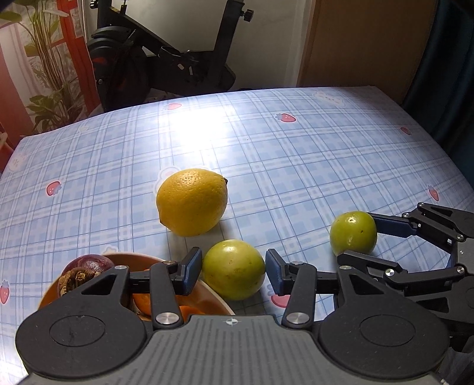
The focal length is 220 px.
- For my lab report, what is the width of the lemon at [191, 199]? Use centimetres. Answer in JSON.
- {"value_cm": 5.8}
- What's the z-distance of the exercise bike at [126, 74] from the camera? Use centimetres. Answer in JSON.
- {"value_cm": 83.7}
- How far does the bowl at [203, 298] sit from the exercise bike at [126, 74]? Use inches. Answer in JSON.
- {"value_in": 42.4}
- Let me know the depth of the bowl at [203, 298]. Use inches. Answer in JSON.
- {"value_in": 5.9}
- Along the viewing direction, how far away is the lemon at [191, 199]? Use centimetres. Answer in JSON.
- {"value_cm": 16.5}
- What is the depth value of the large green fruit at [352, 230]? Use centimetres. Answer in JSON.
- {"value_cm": 16.4}
